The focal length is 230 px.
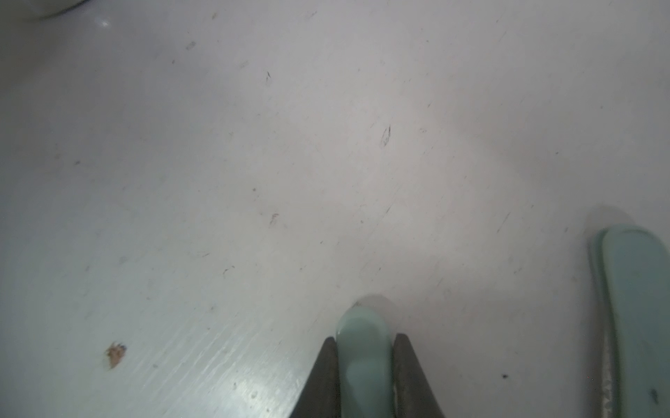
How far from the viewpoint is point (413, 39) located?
0.132m

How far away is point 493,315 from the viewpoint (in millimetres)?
97

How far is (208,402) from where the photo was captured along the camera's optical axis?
0.315 feet

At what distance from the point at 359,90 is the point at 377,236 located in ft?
0.244

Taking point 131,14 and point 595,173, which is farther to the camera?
point 131,14

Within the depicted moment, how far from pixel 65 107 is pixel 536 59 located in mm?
265

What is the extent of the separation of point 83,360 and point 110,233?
0.053 m

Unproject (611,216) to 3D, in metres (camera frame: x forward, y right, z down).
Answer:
(0.103, 0.118, 0.001)

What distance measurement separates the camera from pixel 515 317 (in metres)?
0.097

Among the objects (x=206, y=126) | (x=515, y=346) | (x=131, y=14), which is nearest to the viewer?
(x=515, y=346)

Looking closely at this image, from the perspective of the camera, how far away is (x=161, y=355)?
0.101 meters

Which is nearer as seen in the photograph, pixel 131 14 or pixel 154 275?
pixel 154 275

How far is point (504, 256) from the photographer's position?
0.336 feet

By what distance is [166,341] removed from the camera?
0.102 meters

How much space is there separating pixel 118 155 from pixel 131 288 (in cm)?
6.7

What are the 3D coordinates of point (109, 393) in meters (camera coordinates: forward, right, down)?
(0.100, -0.100, 0.071)

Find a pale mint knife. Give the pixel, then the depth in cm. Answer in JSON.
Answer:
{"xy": [365, 376], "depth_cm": 8.1}

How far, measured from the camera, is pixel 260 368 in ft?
0.319
